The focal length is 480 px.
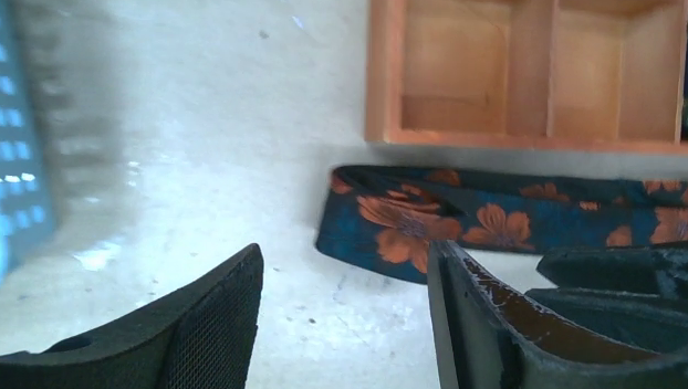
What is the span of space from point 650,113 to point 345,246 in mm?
202

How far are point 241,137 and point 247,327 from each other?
150 mm

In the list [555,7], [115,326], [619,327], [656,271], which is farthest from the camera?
[555,7]

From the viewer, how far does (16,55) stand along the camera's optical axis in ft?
0.76

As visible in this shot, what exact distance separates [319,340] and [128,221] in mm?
124

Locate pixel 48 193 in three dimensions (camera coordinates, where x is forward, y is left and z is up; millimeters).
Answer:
(241, 144, 1)

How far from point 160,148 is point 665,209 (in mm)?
314

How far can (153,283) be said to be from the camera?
0.26 m

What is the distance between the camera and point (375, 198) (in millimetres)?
241

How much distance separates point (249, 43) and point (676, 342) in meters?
0.23

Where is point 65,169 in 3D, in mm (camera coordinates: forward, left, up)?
(248, 140, 13)

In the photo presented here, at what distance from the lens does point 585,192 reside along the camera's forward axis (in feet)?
0.97

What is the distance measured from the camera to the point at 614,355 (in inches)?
2.35

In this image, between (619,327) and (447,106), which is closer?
(619,327)

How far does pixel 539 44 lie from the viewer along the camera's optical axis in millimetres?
248

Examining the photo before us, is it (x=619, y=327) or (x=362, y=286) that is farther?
(x=362, y=286)

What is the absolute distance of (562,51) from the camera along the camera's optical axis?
286 millimetres

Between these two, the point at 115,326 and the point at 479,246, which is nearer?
the point at 115,326

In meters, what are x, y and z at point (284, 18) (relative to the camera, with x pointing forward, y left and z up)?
(0.258, 0.032, 0.096)

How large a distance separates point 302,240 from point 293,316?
0.145 feet

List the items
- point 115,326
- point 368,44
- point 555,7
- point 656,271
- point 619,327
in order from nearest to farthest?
point 115,326
point 619,327
point 656,271
point 555,7
point 368,44

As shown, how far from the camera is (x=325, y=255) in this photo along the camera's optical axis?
0.28 m

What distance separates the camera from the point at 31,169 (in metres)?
0.23
